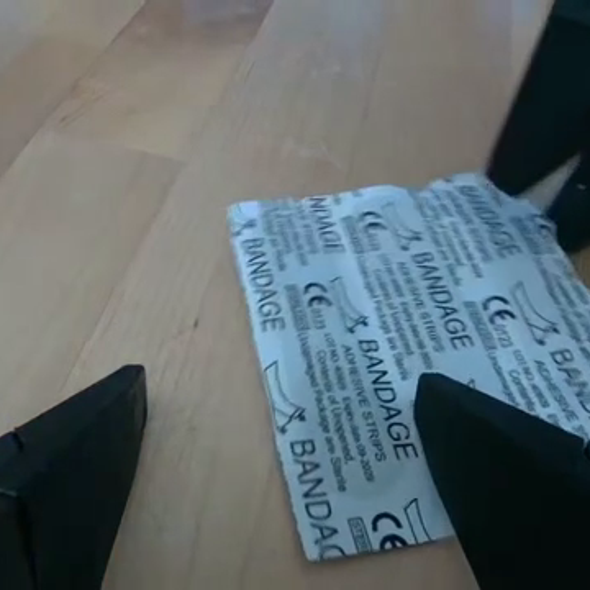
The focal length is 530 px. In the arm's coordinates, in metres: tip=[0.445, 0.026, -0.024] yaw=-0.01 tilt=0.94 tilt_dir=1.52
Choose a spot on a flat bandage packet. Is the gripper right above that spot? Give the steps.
Flat bandage packet: pixel (382, 336)
Going straight down, the gripper lands at: (279, 392)
Error right in the picture ≈ 0.019 m
Error up in the picture ≈ 0.006 m
Picture right, in the arm's axes = (cos(yaw), sin(yaw)) = (cos(-0.01), sin(-0.01)) = (1.000, -0.010)
Picture up, in the arm's axes = (-sin(yaw), cos(yaw)) = (0.010, 1.000)
Move = error right × picture right + error up × picture up = 0.019 × (1.000, -0.010) + 0.006 × (0.010, 1.000) = (0.019, 0.006) m
Goal = tip + move = (0.445, 0.026) + (0.019, 0.006) = (0.464, 0.032) m
Distance to move = √(0.019² + 0.006²) = 0.01992 m
Lined up (within 0.02 m)? 0.01992 < 0.02, so yes
